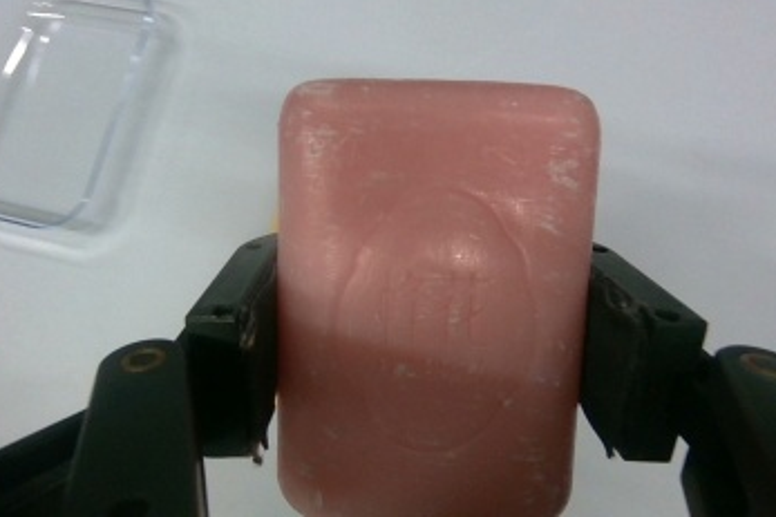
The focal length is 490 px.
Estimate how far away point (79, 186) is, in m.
0.258
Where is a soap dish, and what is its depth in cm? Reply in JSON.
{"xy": [16, 162], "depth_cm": 26.4}
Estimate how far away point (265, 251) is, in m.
0.085
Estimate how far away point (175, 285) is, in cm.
24.3
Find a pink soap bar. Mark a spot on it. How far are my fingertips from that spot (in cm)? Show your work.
Where the fingertips would meet: at (408, 276), depth ≈ 11.2 cm
Pink soap bar: at (439, 171), depth ≈ 6.8 cm
Ahead = object depth - fingertip depth = 6.8 - 11.2 = -4.4 cm
Right of the fingertips ≈ 0.1 cm
Down from the fingertips ≈ -1.7 cm
Straight-line distance = √(ahead² + right² + down²) = √((-4.4)² + 0.1² + (-1.7)²) = 4.7 cm
